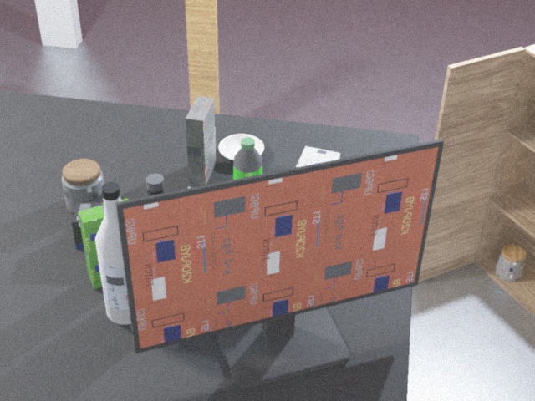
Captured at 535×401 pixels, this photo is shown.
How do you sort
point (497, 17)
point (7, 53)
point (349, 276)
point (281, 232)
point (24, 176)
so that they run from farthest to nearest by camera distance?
point (497, 17)
point (7, 53)
point (24, 176)
point (349, 276)
point (281, 232)

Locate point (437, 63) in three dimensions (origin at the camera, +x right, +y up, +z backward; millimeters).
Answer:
(827, 665, -4087)

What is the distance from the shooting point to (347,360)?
1518 mm

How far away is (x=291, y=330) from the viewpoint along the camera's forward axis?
1552 millimetres

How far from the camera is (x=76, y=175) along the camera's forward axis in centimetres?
177.5

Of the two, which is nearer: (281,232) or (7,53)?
(281,232)

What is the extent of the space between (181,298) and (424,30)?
10.747ft

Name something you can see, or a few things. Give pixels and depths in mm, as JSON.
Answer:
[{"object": "jar", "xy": [82, 183], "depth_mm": 1767}]

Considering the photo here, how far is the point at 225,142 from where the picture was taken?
79.17 inches

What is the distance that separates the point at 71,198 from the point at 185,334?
502 millimetres

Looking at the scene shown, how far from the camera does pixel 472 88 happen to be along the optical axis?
2459 mm

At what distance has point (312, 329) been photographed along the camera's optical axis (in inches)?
61.79

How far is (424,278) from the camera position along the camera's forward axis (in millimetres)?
2931

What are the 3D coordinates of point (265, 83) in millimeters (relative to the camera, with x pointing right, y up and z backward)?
(-10, 544, -3920)

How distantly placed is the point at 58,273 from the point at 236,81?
2370 millimetres

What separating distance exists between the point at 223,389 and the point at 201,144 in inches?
23.07

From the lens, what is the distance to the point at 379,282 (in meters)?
1.533

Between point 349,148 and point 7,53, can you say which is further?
point 7,53
